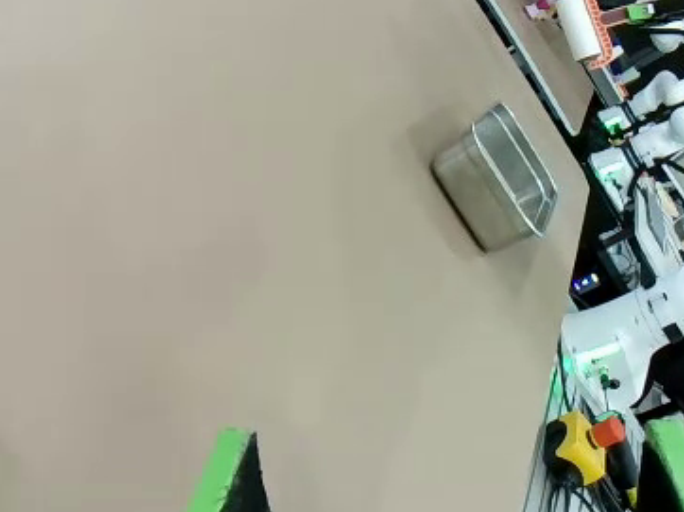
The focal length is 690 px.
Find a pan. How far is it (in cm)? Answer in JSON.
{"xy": [495, 176], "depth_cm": 60.0}
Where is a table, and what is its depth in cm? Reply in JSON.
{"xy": [125, 169], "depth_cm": 31.0}
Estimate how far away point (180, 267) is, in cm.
31.5
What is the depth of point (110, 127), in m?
0.312
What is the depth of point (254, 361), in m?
0.327
